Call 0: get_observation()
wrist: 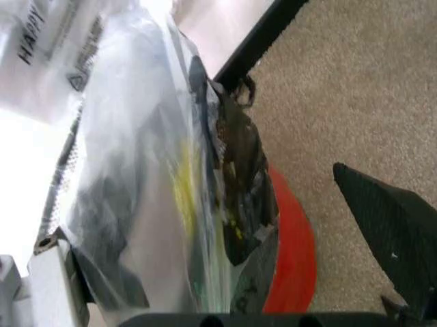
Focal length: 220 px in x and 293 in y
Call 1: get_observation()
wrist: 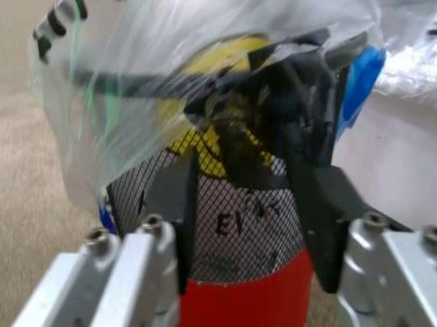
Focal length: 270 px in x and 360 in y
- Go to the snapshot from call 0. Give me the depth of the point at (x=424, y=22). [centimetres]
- 31.0 cm.
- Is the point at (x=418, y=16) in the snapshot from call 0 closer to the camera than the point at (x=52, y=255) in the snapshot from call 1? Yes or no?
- Yes.
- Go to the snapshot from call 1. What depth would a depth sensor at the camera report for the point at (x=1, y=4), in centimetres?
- 158.5 cm.
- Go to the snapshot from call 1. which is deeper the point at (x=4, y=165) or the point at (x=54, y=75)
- The point at (x=4, y=165).
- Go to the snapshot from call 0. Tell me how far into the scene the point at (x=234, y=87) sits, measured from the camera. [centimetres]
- 47.2 cm.
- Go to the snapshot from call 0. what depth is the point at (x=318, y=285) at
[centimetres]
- 33.1 cm.
